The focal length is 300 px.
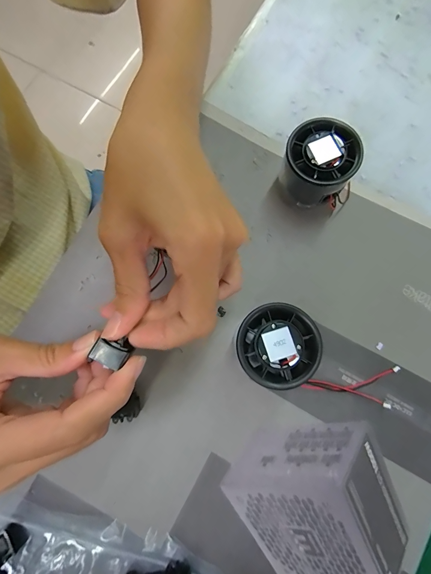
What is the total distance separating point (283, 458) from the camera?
23.7cm

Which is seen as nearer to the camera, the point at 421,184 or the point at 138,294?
the point at 138,294

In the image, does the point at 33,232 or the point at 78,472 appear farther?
the point at 33,232

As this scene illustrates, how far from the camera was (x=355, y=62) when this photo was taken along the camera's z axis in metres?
0.30

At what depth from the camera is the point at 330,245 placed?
27.0cm

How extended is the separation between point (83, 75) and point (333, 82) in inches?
51.53

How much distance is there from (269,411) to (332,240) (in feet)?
0.52

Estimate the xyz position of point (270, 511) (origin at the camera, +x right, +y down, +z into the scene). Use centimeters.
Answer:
(4.2, 17.2, 22.9)

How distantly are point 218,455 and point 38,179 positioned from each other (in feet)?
1.15

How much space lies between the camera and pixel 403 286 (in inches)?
10.25

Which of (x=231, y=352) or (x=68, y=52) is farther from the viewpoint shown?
(x=68, y=52)

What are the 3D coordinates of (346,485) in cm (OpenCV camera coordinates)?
(10.1, 15.3, 23.0)

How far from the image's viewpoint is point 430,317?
0.836 ft

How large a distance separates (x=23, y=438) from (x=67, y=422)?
0.059ft

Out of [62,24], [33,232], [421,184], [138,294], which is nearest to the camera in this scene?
[138,294]

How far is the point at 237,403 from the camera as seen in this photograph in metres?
0.25

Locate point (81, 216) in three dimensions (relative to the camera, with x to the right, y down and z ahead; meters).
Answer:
(-0.174, -0.091, 0.387)

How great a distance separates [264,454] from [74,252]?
0.24 m

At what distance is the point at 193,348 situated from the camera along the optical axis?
0.25m

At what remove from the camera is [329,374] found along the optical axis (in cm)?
24.9

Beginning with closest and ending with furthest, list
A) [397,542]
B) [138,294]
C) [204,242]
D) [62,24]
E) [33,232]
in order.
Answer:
1. [204,242]
2. [138,294]
3. [397,542]
4. [33,232]
5. [62,24]

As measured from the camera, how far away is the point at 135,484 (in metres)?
0.23

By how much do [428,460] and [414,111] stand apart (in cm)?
30.8
